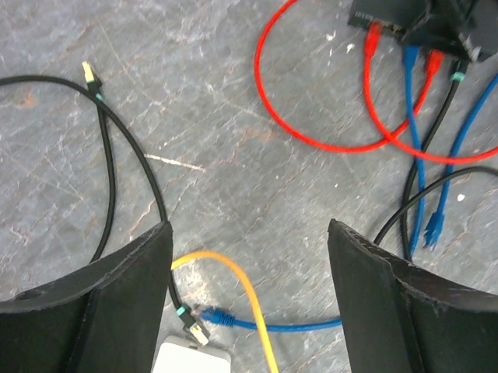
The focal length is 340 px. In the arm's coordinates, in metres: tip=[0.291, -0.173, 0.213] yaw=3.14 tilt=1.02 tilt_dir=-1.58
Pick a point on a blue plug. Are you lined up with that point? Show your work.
Blue plug: pixel (216, 316)
Going straight down, the gripper lands at: (249, 233)
Error right in the picture ~ -0.033 m
Error up in the picture ~ -0.082 m
Picture right, in the arm's axes = (cos(yaw), sin(yaw)) = (cos(3.14), sin(3.14)) = (-1.000, 0.002)
Picture up, in the arm's axes = (-sin(yaw), cos(yaw)) = (-0.002, -1.000)
Move = error right * picture right + error up * picture up = -0.033 * (-1.000, 0.002) + (-0.082) * (-0.002, -1.000) = (0.033, 0.082) m
Target = tip + move = (0.291, -0.173) + (0.033, 0.082) = (0.324, -0.091) m
Distance to move = sqrt(0.033**2 + 0.082**2) = 0.088 m
Lined up (within 0.02 m)? 0.088 >= 0.02, so no
